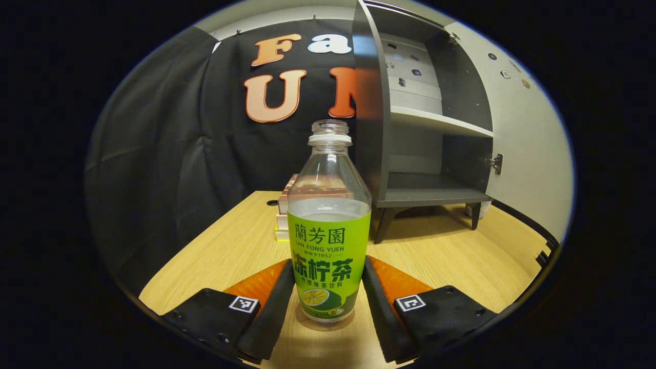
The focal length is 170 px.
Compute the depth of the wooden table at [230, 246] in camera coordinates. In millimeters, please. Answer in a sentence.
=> The wooden table at [230, 246] appears at a camera distance of 323mm.
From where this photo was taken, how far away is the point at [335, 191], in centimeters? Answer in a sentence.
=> The estimated depth of the point at [335, 191] from the camera is 10.2cm.
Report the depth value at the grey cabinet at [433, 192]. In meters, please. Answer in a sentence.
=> In this image, the depth of the grey cabinet at [433, 192] is roughly 0.327m.
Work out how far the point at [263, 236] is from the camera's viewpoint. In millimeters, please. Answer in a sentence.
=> In camera coordinates, the point at [263, 236] has a depth of 389mm.
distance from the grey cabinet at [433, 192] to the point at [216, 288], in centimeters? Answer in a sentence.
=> The grey cabinet at [433, 192] and the point at [216, 288] sit about 50.6cm from each other.
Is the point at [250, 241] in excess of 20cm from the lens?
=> yes
